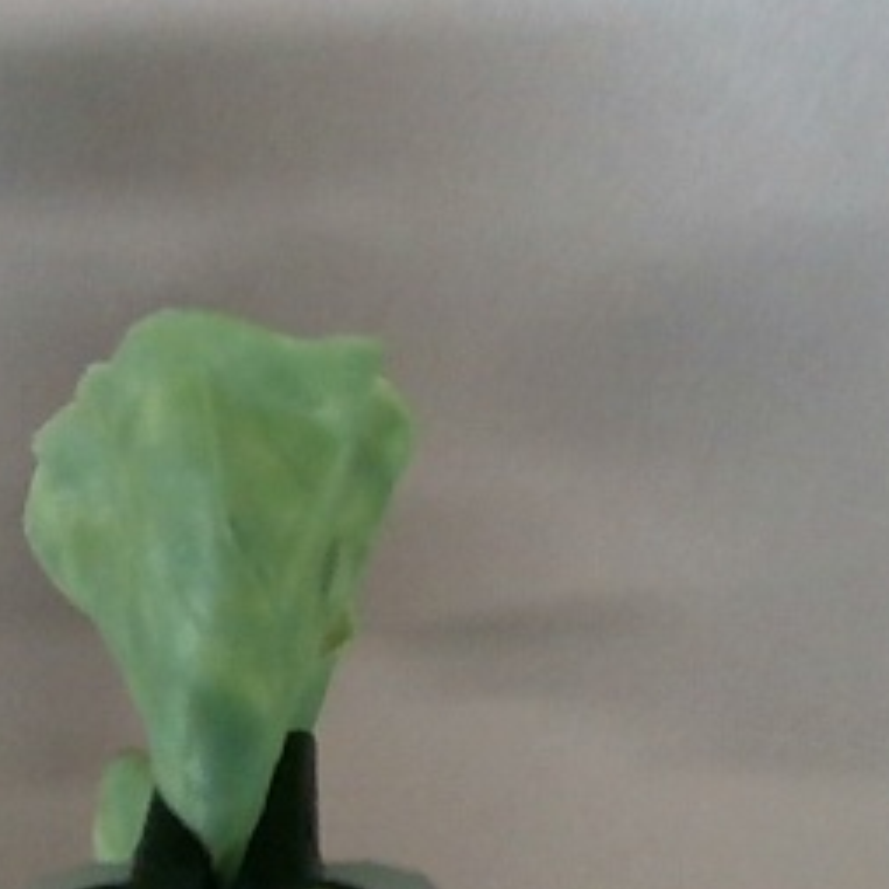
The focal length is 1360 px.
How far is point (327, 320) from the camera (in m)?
0.247
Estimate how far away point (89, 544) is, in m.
0.151
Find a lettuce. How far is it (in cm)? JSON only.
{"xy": [225, 547], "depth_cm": 14.2}
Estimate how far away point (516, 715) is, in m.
0.260
